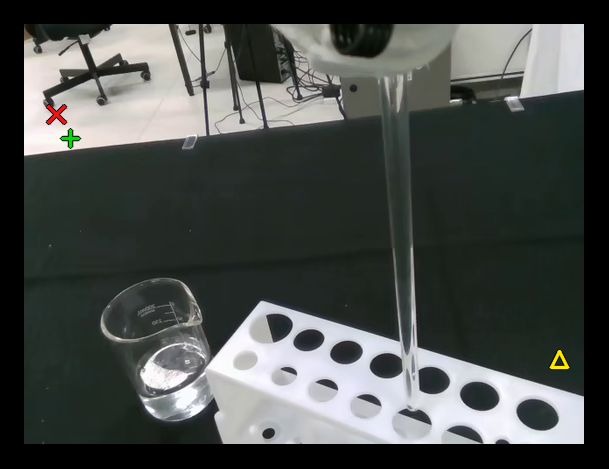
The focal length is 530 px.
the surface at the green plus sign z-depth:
2879 mm
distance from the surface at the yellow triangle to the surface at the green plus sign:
2915 mm
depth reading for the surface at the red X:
3180 mm
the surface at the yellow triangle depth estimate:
437 mm
